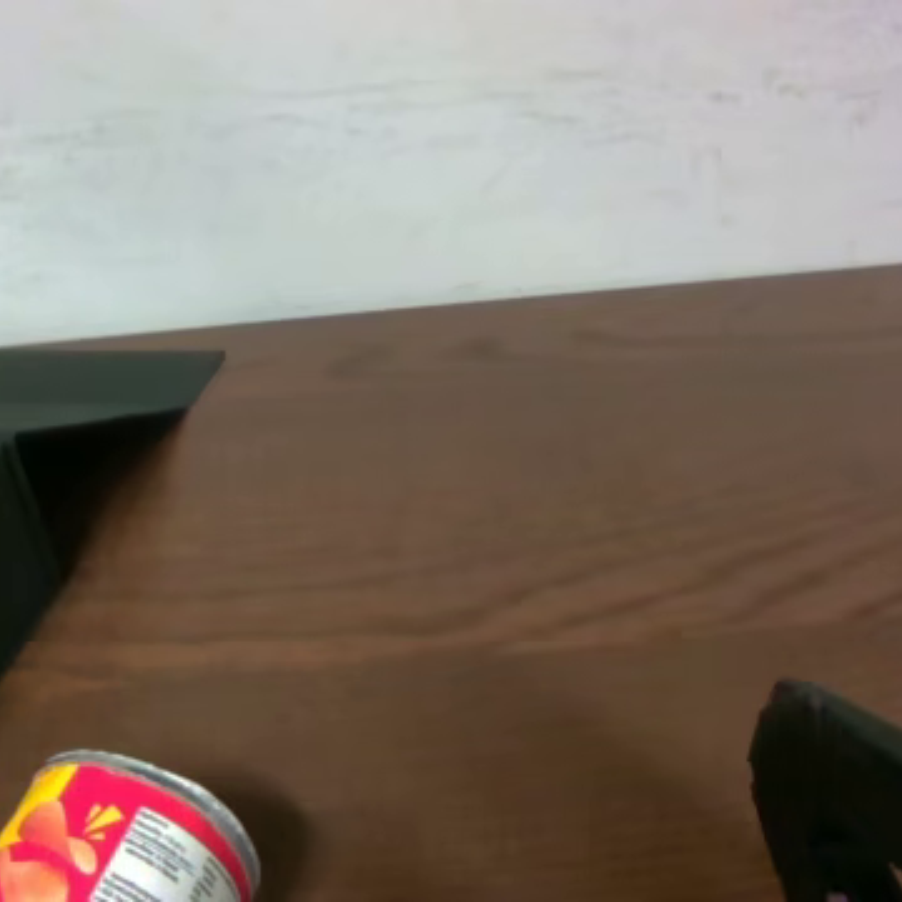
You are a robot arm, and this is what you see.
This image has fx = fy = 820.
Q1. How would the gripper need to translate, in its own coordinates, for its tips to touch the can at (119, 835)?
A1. 5.5 cm left, 9.0 cm down, 6.3 cm forward.

